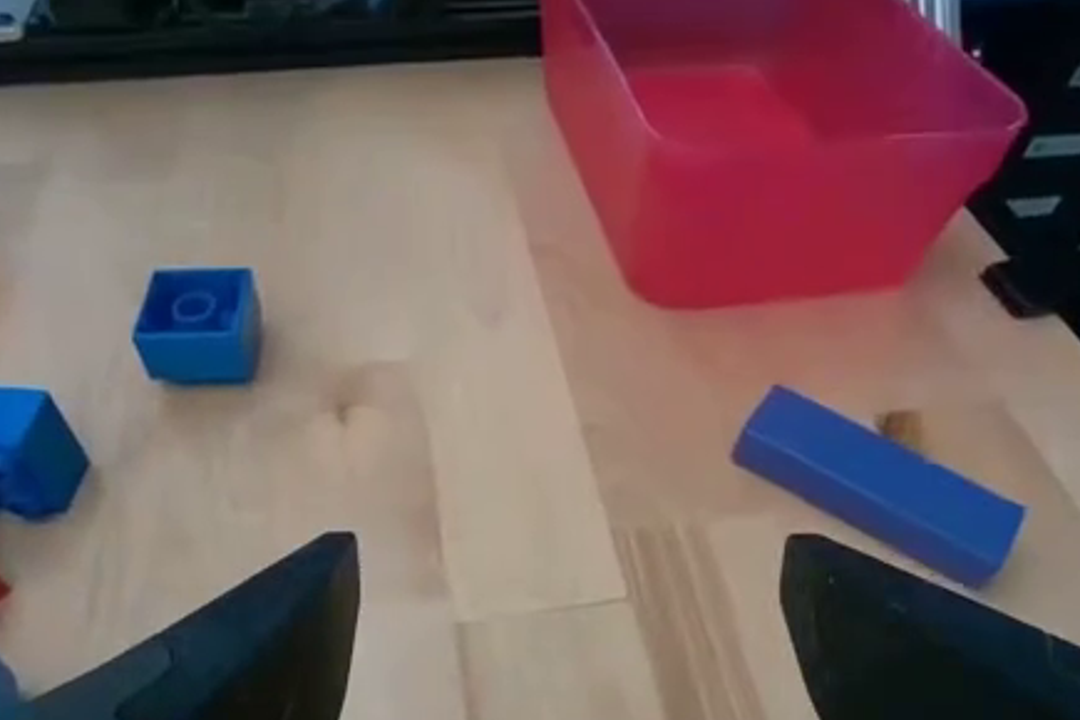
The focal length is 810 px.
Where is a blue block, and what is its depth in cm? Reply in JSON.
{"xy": [842, 468], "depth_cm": 22.6}
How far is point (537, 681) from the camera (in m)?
0.20
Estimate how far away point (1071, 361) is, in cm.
27.8
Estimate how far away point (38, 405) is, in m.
0.21
